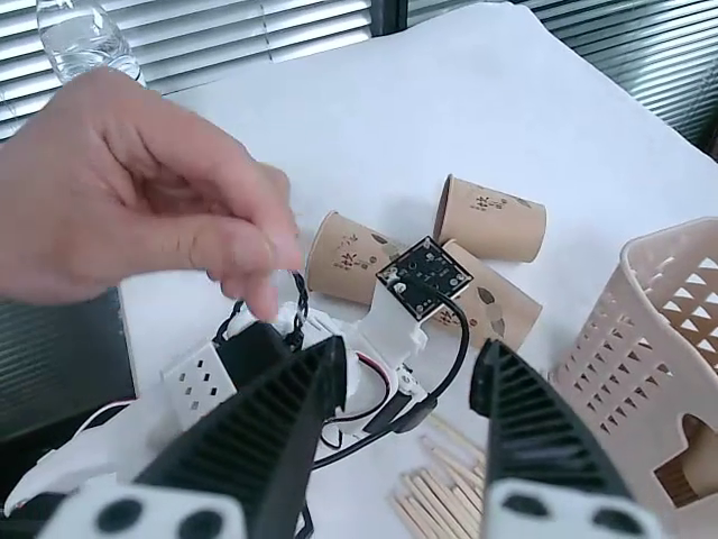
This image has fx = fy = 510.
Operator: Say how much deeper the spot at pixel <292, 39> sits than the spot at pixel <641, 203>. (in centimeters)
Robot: around 16.6 centimetres
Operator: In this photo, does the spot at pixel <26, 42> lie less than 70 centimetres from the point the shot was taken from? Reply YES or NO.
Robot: YES
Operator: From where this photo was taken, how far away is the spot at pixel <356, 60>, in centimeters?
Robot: around 65.5 centimetres
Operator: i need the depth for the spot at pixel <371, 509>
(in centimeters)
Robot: around 34.6 centimetres
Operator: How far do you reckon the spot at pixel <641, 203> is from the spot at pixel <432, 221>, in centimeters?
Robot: around 20.2 centimetres
